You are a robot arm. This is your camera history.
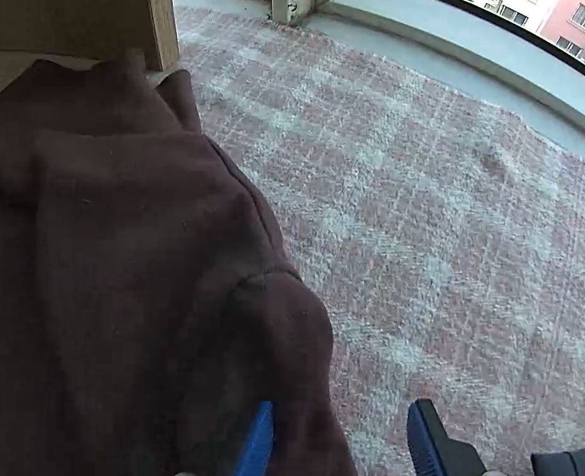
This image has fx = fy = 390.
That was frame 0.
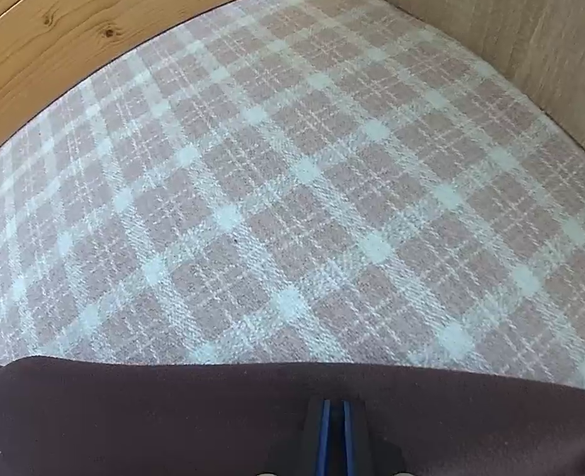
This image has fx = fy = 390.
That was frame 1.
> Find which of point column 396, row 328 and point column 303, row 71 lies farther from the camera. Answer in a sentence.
Of point column 396, row 328 and point column 303, row 71, the more remote from the camera is point column 303, row 71.
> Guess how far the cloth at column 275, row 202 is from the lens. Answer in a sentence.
In this image, the depth of the cloth at column 275, row 202 is roughly 18.1 cm.
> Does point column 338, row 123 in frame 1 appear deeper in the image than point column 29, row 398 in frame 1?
Yes.
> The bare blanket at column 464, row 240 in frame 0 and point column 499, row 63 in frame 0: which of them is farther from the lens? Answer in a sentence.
Looking at the bare blanket at column 464, row 240 in frame 0 and point column 499, row 63 in frame 0, the one further back is point column 499, row 63 in frame 0.
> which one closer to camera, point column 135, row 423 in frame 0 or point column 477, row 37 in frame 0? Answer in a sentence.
Between point column 477, row 37 in frame 0 and point column 135, row 423 in frame 0, the nearer to the camera turns out to be point column 135, row 423 in frame 0.
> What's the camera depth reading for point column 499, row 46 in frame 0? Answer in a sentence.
From the lens, point column 499, row 46 in frame 0 is about 23.1 cm away.
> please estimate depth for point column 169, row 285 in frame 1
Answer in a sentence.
The range from the camera to point column 169, row 285 in frame 1 is 17.1 cm.
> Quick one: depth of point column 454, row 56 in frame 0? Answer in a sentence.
Point column 454, row 56 in frame 0 is at a depth of 23.8 cm.
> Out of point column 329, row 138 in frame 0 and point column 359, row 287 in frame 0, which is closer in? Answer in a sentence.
Out of point column 329, row 138 in frame 0 and point column 359, row 287 in frame 0, closest to the camera is point column 359, row 287 in frame 0.
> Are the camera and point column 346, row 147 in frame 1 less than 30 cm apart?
Yes.
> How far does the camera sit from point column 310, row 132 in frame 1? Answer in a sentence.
The distance from the camera to point column 310, row 132 in frame 1 is 19.8 cm.
